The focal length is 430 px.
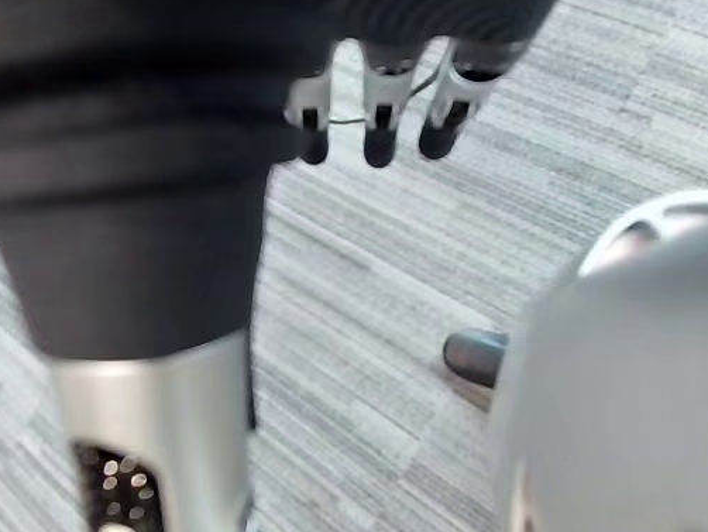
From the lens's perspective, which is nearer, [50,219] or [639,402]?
[50,219]

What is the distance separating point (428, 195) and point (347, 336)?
0.244m

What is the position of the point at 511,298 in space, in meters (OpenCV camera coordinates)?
(0.211, 0.044, 0.602)

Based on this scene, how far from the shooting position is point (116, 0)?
5.6 cm

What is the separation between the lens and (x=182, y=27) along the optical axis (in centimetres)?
6.1

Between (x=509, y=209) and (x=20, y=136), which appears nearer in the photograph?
(x=20, y=136)

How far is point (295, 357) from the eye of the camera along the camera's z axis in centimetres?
64.0

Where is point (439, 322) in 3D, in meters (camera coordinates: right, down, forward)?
(0.118, 0.079, 0.613)

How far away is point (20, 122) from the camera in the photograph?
59 millimetres

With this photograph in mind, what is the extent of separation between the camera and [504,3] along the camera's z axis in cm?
8.7

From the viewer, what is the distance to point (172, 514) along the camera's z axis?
0.082 meters

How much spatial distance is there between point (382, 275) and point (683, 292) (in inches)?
18.75

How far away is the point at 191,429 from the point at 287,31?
7.5cm

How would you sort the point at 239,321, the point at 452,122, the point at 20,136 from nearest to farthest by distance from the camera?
the point at 20,136 → the point at 239,321 → the point at 452,122

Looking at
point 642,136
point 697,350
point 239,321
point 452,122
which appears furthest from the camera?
point 642,136

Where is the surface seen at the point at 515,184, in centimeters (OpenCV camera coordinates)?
(22.8, -11.7, 63.1)

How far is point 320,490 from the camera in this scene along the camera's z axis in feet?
1.954

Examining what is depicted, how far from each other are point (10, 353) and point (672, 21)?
1210 mm

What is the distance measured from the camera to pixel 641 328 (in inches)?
7.03

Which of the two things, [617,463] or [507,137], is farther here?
[507,137]

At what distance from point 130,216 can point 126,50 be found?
0.025 metres

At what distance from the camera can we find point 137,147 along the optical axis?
0.063 meters

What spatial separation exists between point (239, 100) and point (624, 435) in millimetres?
179
